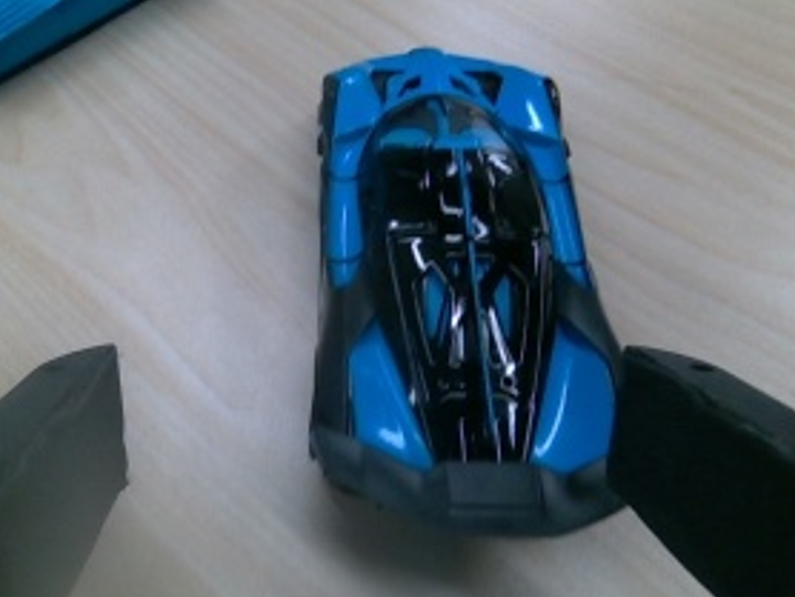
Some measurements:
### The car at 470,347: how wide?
6.0 cm

